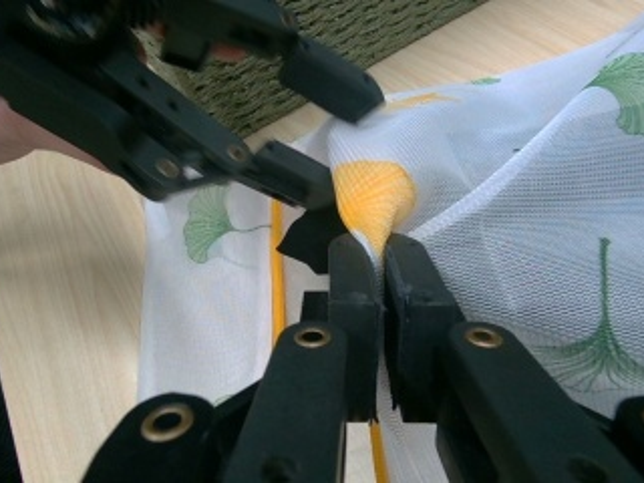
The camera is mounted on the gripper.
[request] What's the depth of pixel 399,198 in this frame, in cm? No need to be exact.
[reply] 15
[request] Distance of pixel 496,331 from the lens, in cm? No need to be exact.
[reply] 7
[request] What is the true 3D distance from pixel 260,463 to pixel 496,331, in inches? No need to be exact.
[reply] 2
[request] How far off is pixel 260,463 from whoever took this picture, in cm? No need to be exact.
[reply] 5
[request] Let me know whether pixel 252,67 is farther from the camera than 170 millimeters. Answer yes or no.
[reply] Yes
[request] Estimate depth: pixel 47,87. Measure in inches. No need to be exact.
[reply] 4
